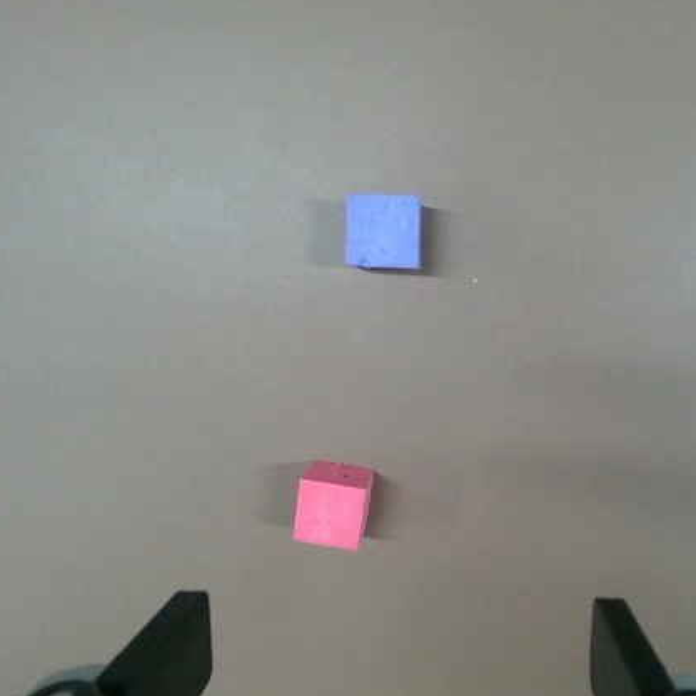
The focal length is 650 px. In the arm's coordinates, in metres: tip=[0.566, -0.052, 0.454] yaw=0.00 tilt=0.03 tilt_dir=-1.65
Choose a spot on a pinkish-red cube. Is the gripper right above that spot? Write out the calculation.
Pinkish-red cube: pixel (334, 506)
Going straight down, the gripper lands at: (433, 396)
Offset right in the image ~ -0.089 m
Offset up in the image ~ -0.090 m
Image right, in the arm's axes = (cos(yaw), sin(yaw)) = (cos(0.00), sin(0.00)) = (1.000, 0.000)
Image up, in the arm's axes = (-sin(yaw), cos(yaw)) = (0.000, 1.000)
Move = offset right * image right + offset up * image up = -0.089 * (1.000, 0.000) + (-0.090) * (0.000, 1.000) = (-0.089, -0.090) m
New position = tip + move = (0.566, -0.052) + (-0.089, -0.090) = (0.477, -0.142) m
Distance to move = sqrt((-0.089)**2 + (-0.090)**2) = 0.127 m
Lined up (within 0.02 m)? 0.127 >= 0.02, so no
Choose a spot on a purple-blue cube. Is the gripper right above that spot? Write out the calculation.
Purple-blue cube: pixel (386, 234)
Going straight down, the gripper lands at: (433, 396)
Offset right in the image ~ -0.035 m
Offset up in the image ~ 0.146 m
Image right, in the arm's axes = (cos(yaw), sin(yaw)) = (cos(0.00), sin(0.00)) = (1.000, 0.000)
Image up, in the arm's axes = (-sin(yaw), cos(yaw)) = (0.000, 1.000)
Move = offset right * image right + offset up * image up = -0.035 * (1.000, 0.000) + 0.146 * (0.000, 1.000) = (-0.035, 0.146) m
New position = tip + move = (0.566, -0.052) + (-0.035, 0.146) = (0.531, 0.094) m
Distance to move = sqrt((-0.035)**2 + 0.146**2) = 0.150 m
Lined up (within 0.02 m)? 0.150 >= 0.02, so no
